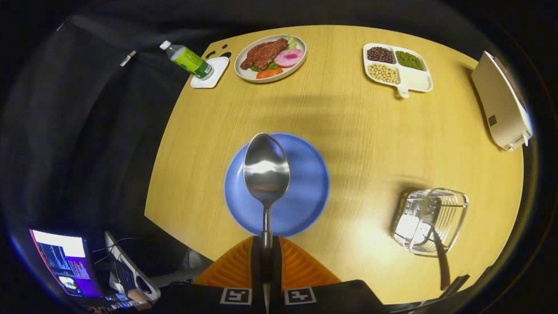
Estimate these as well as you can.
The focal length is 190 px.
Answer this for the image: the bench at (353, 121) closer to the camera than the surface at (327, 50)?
Yes.
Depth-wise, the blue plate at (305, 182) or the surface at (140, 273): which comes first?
The blue plate at (305, 182).
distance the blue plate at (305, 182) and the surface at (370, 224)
5.4 inches.
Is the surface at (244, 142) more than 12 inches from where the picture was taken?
Yes.
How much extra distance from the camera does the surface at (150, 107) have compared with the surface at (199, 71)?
12.2 inches.
